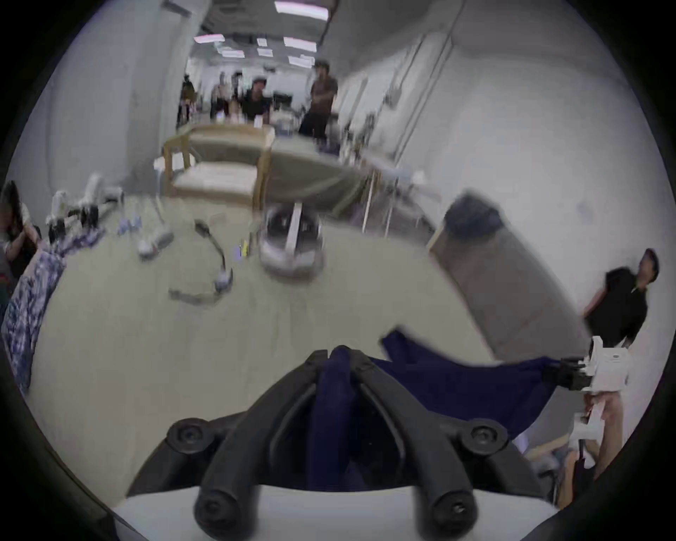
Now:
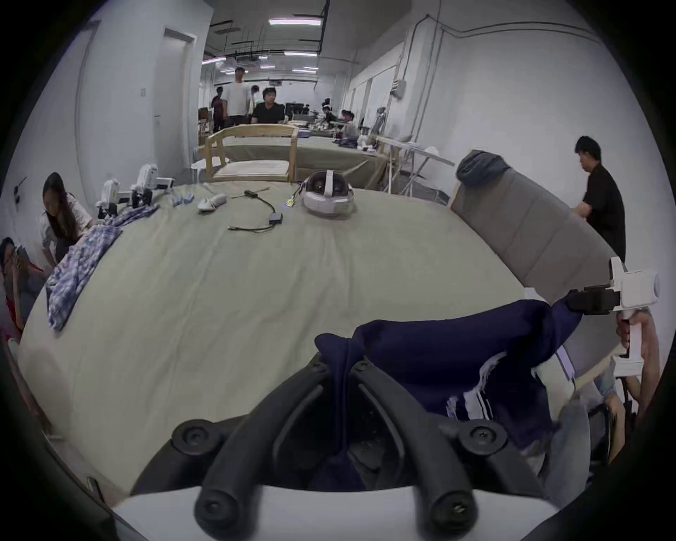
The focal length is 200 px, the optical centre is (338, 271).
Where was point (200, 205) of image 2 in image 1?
[141, 246]
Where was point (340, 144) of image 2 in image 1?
[321, 152]
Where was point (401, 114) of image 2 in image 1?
[391, 125]
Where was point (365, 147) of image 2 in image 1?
[348, 157]
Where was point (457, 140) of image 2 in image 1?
[446, 161]
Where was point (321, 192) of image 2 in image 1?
[283, 241]
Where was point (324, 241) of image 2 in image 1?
[277, 322]
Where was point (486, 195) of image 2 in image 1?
[473, 248]
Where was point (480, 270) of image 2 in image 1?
[452, 345]
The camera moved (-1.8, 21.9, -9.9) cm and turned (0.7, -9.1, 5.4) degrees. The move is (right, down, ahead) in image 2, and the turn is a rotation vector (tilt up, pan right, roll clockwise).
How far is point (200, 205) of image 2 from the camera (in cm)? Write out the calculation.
Same point in image 1: (141, 246)
Lens distortion: too large to triangulate
Estimated depth ≈ 57.6 cm
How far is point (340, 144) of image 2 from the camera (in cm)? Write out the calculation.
Same point in image 1: (321, 152)
Lens distortion: too large to triangulate
Estimated depth ≈ 196.1 cm
